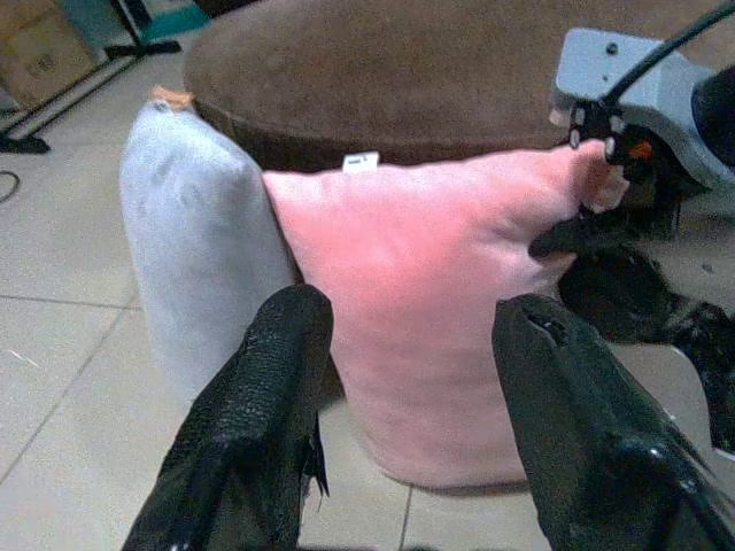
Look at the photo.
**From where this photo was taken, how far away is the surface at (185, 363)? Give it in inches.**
~19.9 inches

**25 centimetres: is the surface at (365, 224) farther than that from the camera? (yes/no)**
Yes

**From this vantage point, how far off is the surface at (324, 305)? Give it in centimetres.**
~9.0 centimetres

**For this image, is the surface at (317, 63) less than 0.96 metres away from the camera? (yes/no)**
Yes

